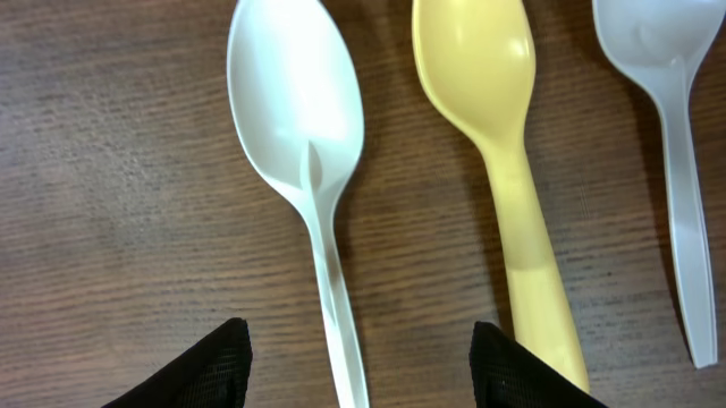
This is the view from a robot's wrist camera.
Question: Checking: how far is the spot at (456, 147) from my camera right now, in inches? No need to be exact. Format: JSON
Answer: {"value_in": 5}

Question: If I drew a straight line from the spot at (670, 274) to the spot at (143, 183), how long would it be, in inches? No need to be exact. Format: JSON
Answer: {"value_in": 7}

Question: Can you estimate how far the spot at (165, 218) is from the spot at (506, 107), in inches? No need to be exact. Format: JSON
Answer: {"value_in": 4}

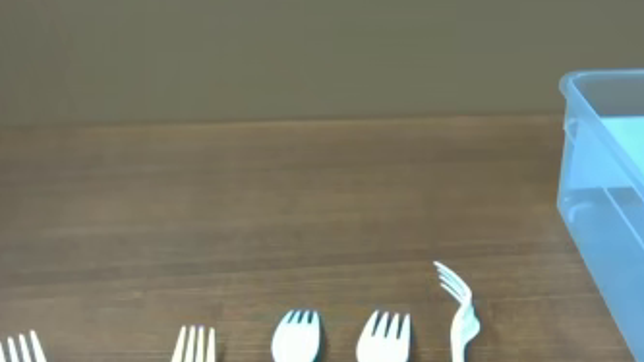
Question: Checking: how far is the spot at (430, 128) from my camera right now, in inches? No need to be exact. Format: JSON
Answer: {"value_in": 24}

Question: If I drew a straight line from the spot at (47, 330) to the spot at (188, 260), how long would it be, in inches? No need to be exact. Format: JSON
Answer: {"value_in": 4}

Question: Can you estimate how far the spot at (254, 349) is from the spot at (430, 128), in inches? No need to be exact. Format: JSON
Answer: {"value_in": 13}

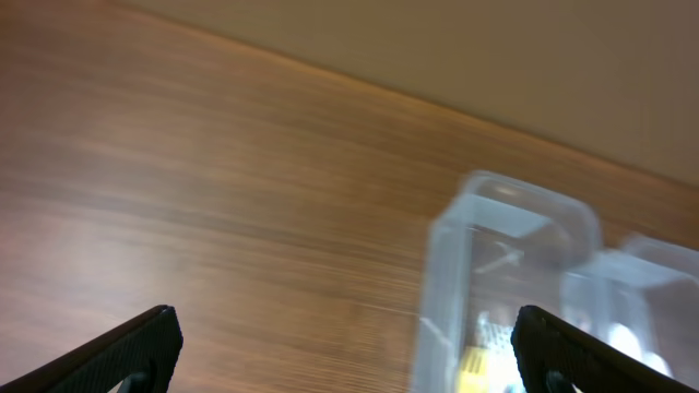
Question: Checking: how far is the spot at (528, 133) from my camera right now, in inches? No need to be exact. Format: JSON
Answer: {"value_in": 19}

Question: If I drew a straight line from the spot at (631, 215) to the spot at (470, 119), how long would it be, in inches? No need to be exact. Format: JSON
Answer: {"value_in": 10}

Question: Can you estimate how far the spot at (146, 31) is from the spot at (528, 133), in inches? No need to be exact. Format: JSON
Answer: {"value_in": 20}

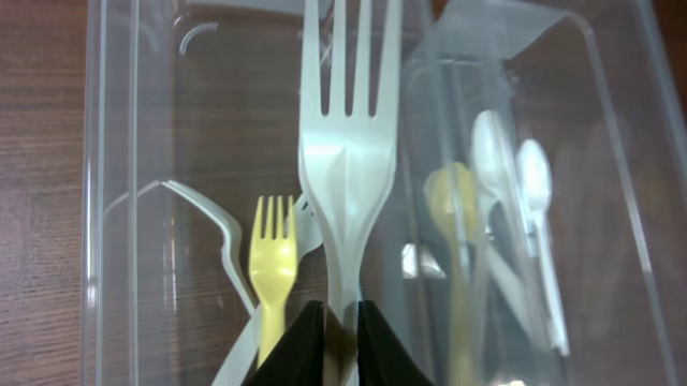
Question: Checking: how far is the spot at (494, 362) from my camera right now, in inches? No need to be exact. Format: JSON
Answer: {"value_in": 10}

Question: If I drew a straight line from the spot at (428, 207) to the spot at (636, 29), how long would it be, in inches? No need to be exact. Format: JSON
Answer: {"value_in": 14}

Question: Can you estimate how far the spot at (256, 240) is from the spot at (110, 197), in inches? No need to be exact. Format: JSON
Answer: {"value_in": 3}

